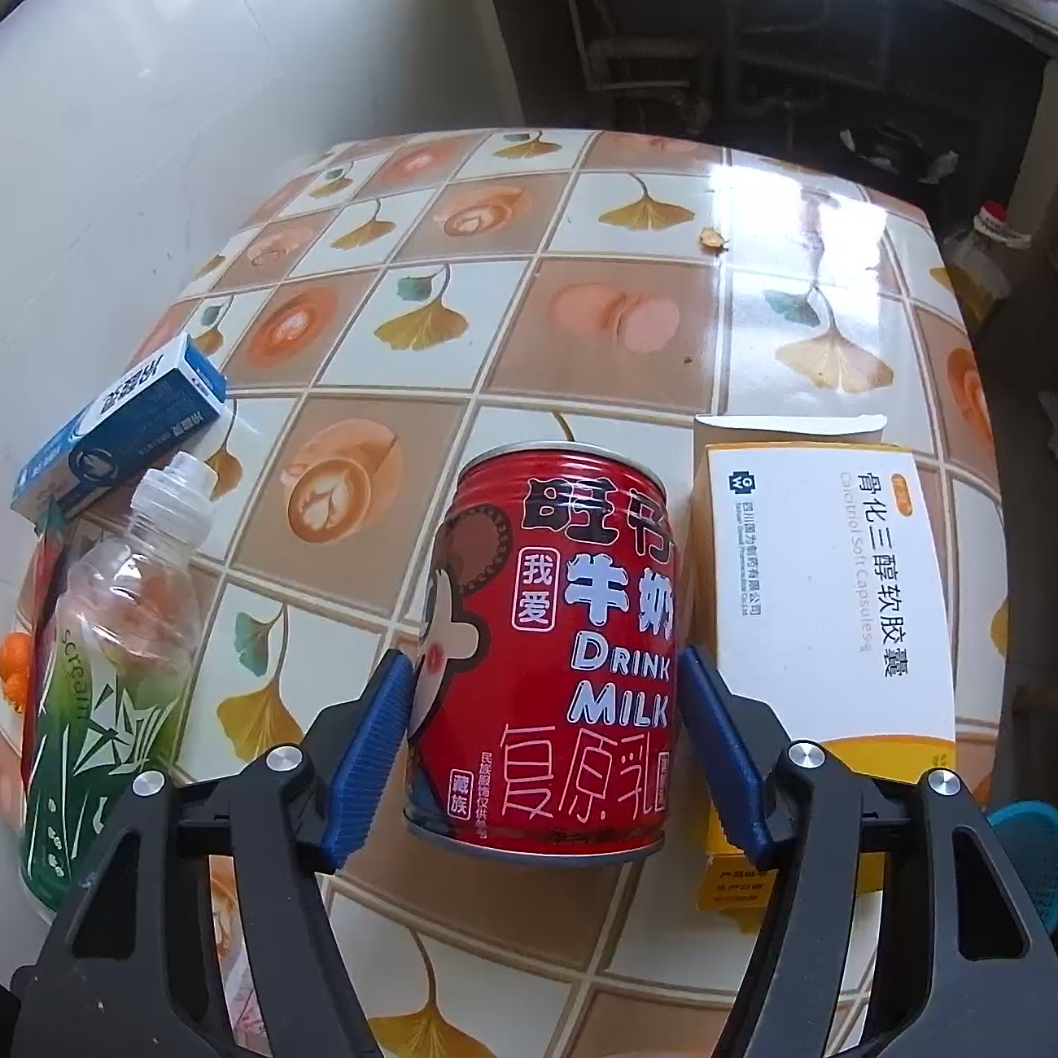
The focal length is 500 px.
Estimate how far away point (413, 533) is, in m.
0.183
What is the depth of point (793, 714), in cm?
10.5
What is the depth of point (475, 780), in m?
0.089
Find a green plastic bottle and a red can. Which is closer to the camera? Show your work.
Green plastic bottle: pixel (127, 622), depth ≈ 12.7 cm
Red can: pixel (543, 714), depth ≈ 9.2 cm
Compare the depths: 9.2 < 12.7
Answer: red can
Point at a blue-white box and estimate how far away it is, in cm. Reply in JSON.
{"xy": [172, 391], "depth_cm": 20.9}
